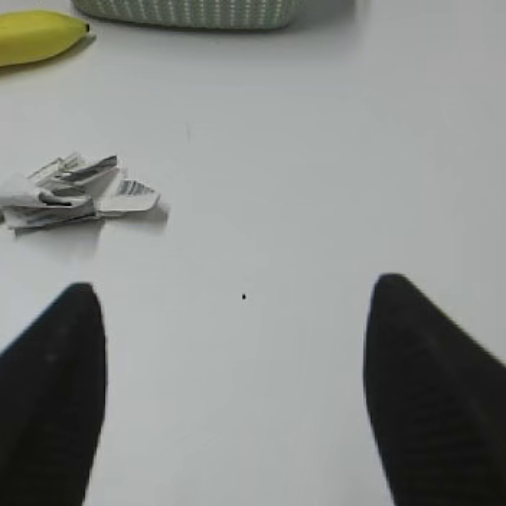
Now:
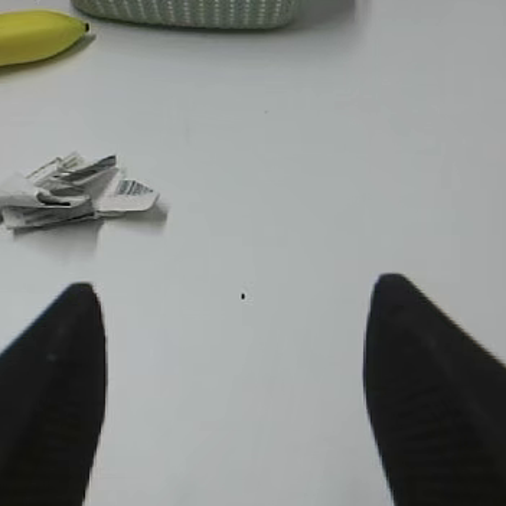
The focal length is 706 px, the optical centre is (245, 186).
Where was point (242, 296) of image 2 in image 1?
[243, 296]
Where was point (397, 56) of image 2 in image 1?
[397, 57]
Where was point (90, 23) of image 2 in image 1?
[90, 24]
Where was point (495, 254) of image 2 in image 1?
[495, 254]
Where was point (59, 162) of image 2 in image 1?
[60, 162]
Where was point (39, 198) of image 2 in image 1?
[41, 198]
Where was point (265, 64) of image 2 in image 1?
[266, 64]
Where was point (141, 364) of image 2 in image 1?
[143, 364]
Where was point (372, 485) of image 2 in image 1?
[373, 484]
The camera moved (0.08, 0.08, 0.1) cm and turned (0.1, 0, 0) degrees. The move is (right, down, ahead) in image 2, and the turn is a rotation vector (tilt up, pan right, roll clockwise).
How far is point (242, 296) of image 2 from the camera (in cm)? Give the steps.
In image 1: (243, 296)
Lens distortion: small
Corrected for the turn = (243, 296) rotated by (-0.1, 0, 0) degrees = (243, 297)
Parallax in x = 243 - 242 = 1 px, too small to triangulate
Estimated depth: about 37.9 cm
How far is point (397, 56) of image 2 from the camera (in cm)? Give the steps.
In image 1: (397, 57)
Lens distortion: small
Corrected for the turn = (397, 57) rotated by (-0.1, 0, 0) degrees = (397, 58)
Parallax in y = 58 - 56 = 2 px, too small to triangulate
Estimated depth: about 49.7 cm
